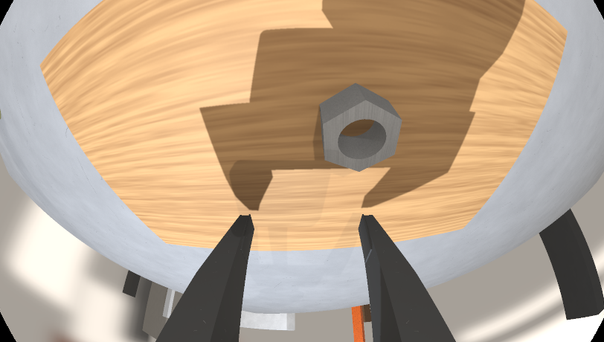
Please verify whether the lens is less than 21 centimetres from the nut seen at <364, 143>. yes
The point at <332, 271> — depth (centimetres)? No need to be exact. Approximately 26 centimetres.
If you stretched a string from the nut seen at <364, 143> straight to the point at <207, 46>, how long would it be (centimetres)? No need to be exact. Looks like 8 centimetres.
